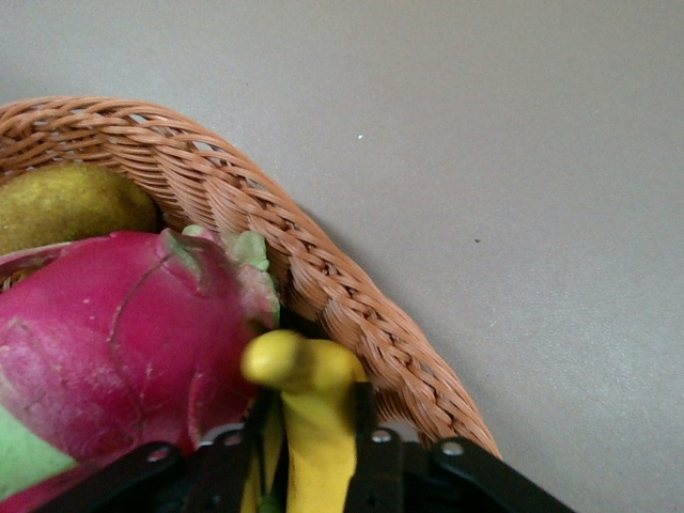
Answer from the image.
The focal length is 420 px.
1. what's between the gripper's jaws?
something yellow with a rounded tip
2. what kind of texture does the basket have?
woven wicker
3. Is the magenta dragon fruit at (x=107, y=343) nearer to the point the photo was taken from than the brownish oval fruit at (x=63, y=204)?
Yes.
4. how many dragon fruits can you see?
there is one dragon fruit.
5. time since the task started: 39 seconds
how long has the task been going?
it's been going for 39 seconds.
